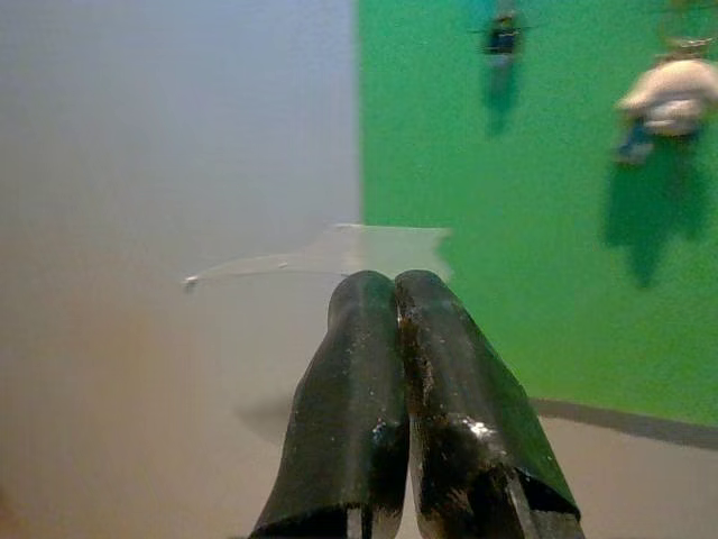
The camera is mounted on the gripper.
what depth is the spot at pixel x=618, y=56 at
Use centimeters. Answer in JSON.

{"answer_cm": 24.6}

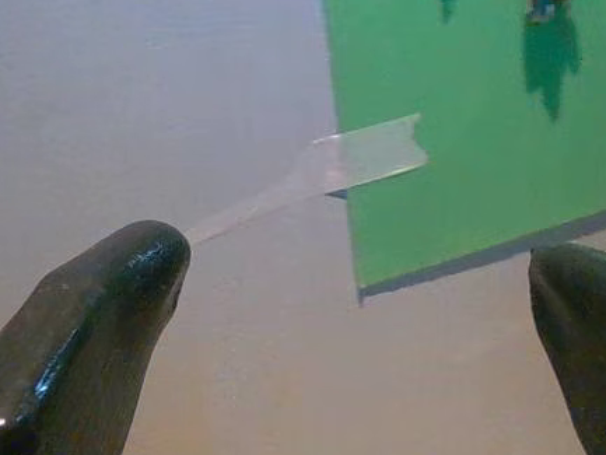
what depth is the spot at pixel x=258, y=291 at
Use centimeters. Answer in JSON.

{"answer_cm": 45.2}

